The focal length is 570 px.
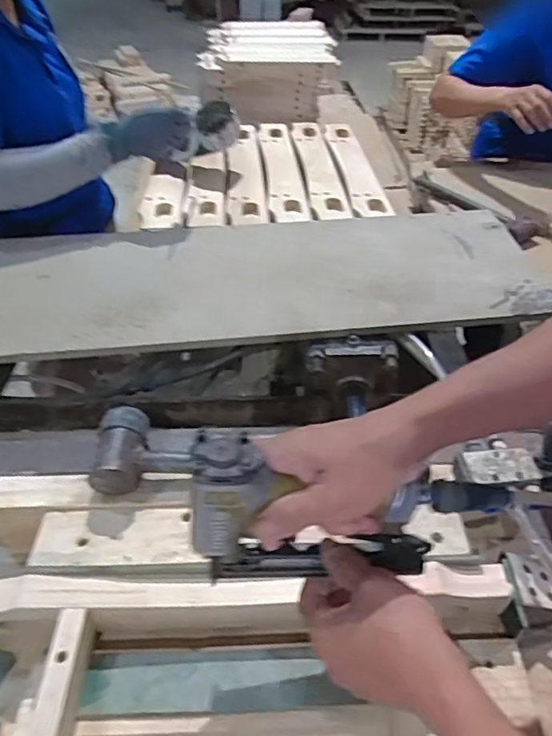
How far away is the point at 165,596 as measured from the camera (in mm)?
516

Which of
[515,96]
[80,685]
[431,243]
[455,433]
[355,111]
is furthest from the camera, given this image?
[355,111]

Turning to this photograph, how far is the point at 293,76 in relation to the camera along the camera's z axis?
53.55 inches

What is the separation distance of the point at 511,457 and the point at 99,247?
63.9 cm

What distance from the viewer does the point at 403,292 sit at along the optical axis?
29.76 inches

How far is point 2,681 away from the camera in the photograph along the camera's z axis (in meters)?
0.54

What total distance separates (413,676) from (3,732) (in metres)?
0.35

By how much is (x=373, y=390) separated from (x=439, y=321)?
4.78 inches

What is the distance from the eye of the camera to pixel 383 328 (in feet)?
2.32

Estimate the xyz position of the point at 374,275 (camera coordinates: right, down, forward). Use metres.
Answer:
(0.139, -0.132, 0.783)

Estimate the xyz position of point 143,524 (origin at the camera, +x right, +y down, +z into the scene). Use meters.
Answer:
(-0.124, 0.145, 0.560)

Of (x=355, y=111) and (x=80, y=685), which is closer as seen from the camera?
(x=80, y=685)

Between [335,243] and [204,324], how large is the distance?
0.26 metres

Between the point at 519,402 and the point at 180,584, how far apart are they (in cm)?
32.8

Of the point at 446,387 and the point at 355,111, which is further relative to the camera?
the point at 355,111

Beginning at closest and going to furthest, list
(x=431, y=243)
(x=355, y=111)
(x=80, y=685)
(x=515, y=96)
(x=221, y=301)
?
(x=80, y=685) < (x=221, y=301) < (x=431, y=243) < (x=515, y=96) < (x=355, y=111)

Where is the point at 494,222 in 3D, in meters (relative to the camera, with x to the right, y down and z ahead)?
(0.347, -0.234, 0.873)

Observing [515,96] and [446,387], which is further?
[515,96]

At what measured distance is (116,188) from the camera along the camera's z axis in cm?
156.1

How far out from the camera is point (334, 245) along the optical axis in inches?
32.87

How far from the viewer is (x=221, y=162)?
1.11 meters

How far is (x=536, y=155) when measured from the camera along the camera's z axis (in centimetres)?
136.3

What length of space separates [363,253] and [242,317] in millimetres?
225
